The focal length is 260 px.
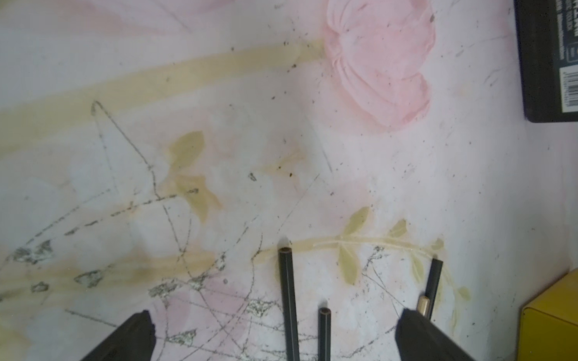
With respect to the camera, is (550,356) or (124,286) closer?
(124,286)

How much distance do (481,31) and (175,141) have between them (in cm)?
27.4

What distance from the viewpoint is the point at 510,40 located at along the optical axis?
269 millimetres

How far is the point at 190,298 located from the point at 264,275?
0.127ft

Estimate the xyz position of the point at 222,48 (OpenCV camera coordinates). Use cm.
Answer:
(-3.1, -5.7, 11.8)

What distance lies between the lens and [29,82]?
84 mm

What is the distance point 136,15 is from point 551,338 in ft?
1.571

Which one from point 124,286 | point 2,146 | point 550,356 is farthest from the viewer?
point 550,356

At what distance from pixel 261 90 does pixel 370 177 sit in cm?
9.2

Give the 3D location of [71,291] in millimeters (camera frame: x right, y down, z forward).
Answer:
(-83, 39, 95)

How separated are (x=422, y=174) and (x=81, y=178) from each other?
215mm

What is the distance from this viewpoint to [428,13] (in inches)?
7.72

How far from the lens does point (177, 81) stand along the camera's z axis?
0.357ft

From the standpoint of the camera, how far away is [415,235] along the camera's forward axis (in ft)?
0.693

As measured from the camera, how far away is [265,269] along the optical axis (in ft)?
0.458

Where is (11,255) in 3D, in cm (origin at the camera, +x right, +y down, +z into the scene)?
(-9.6, 2.4, 8.5)

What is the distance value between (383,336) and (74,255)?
0.664ft

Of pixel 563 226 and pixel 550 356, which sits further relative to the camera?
pixel 563 226

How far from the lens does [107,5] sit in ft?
0.308

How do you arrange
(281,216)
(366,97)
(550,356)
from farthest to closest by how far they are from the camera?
(550,356)
(366,97)
(281,216)

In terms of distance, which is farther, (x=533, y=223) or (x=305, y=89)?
(x=533, y=223)

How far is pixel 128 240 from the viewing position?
0.340 ft

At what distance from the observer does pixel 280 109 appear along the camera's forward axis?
13.7cm
